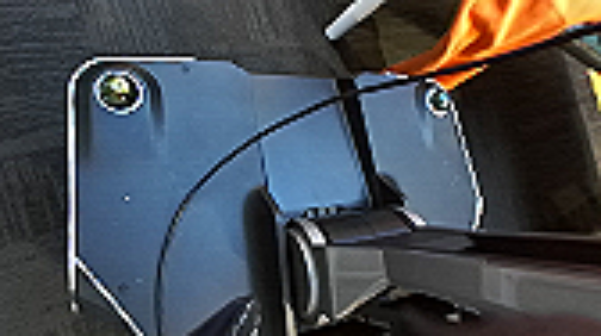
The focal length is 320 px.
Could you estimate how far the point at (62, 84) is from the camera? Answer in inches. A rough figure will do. 24 inches
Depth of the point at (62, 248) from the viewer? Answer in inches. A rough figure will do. 24 inches
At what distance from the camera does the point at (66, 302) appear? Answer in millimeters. 599 millimeters
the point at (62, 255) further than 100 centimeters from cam no
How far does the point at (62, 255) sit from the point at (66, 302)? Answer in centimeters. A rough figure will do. 9 centimeters
